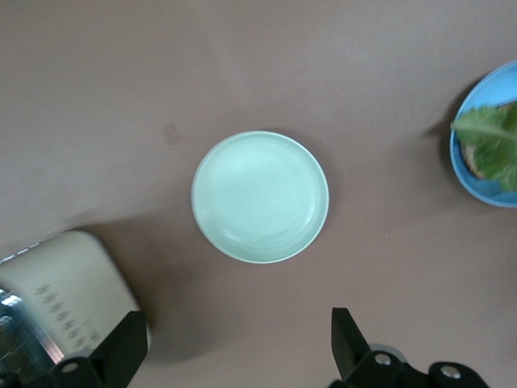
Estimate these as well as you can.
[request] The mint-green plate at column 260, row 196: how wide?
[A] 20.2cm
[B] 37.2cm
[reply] A
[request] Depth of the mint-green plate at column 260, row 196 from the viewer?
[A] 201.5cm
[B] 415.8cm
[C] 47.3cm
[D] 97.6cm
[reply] C
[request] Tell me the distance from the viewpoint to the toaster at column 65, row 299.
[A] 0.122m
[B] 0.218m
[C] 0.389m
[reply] C
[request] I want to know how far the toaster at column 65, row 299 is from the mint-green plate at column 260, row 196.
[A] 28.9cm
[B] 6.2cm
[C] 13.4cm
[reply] A
